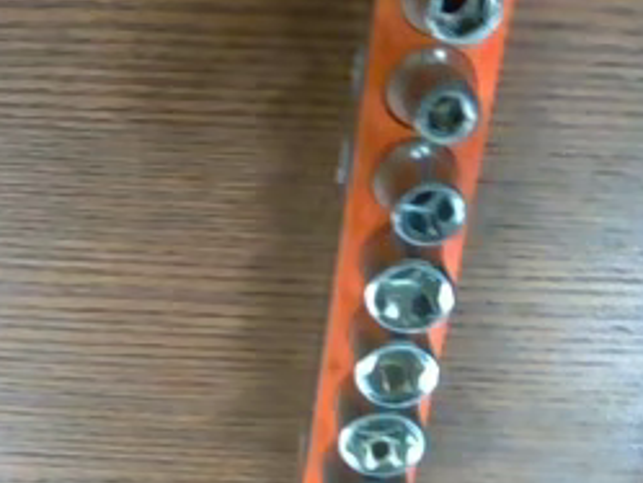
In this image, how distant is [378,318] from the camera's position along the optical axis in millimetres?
114

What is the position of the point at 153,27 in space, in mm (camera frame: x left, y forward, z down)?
(23, 112, -29)

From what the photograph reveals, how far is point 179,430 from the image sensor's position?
0.148 metres

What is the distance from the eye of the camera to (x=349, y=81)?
0.383 feet

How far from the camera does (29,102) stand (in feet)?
0.382

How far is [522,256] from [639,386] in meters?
0.034

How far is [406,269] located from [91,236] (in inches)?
1.97

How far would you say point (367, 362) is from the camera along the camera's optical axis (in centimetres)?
11.7

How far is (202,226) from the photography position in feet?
0.419

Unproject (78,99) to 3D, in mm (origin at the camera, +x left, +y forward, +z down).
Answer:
(35, 117, -20)

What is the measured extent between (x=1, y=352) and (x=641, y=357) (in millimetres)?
107

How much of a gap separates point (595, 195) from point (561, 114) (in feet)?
0.047

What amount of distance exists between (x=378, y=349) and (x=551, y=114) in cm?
4.1

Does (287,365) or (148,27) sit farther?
(287,365)

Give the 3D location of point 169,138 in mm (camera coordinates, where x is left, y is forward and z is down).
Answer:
(22, 120, -15)

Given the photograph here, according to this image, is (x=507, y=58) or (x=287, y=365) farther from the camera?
(x=287, y=365)

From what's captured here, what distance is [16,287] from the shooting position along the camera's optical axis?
13.2 cm

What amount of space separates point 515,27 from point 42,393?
97mm

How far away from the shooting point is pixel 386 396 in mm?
120

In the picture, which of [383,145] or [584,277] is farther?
[584,277]

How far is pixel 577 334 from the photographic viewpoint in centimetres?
14.0
